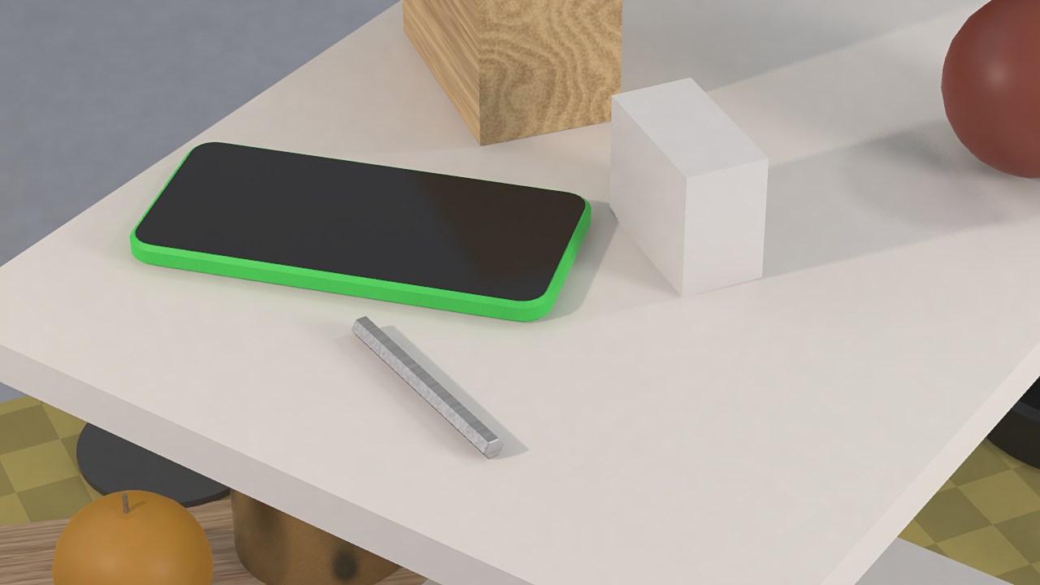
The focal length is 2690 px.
How far are the phone at pixel (365, 231) and the block at pixel (688, 186) from each other? A rough figure will do.
Answer: Looks like 0.1 meters.
Which is closest to the camera between the block at pixel (688, 186) and pixel (1003, 449)?
Answer: Going with the block at pixel (688, 186).
What distance is the phone at pixel (365, 231) from the camera at? A rough figure will do.
Answer: 0.9 meters, roughly.
Compute the depth of pixel (340, 102) in camera coordinates. A rough figure will do.
Answer: Depth: 1.0 meters.
is pixel (1039, 447) further away than 3 meters from cam
Answer yes or no.
Answer: no
Quick check: how far is pixel (1039, 447) from pixel (270, 73)? A rough figure will do.
Answer: Somewhere around 1.8 meters.
At what distance from the camera does pixel (158, 553) appear? A rough figure will do.
Answer: It's roughly 1.2 meters from the lens.
